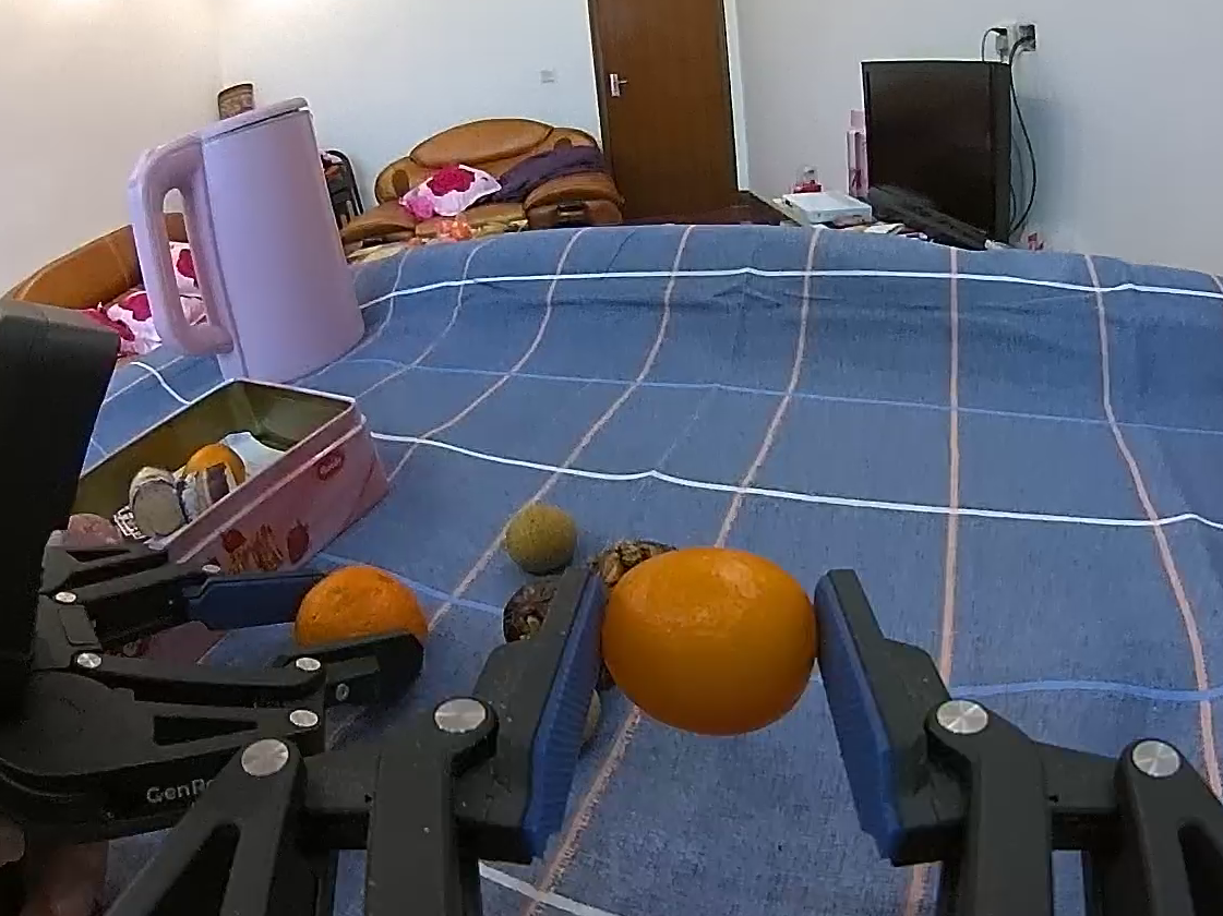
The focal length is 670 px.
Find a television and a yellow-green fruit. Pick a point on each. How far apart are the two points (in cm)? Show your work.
Television: at (935, 118), depth ≈ 161.3 cm
Yellow-green fruit: at (541, 537), depth ≈ 24.4 cm
Offset across the image ≈ 109.0 cm
Depth offset = 161.3 - 24.4 = 136.9 cm
Straight-line distance = √(offset across the image² + depth offset²) = √(109.0² + 136.9²) = 175.0 cm
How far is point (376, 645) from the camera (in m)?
0.176
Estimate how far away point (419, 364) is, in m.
0.448
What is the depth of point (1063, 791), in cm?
6.1
